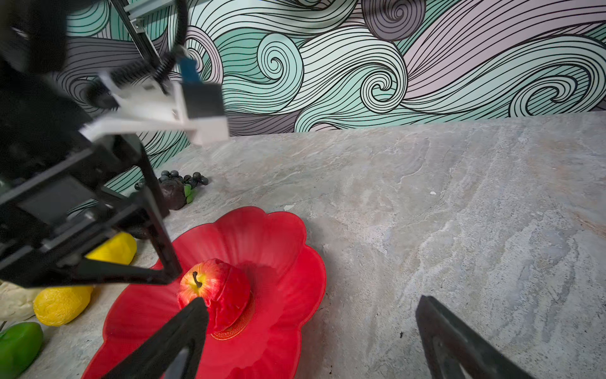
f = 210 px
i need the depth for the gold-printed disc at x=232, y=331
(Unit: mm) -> 247 millimeters.
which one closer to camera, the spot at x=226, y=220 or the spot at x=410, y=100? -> The spot at x=226, y=220.
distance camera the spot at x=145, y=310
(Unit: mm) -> 264 millimeters.
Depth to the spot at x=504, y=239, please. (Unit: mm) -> 261 millimeters.
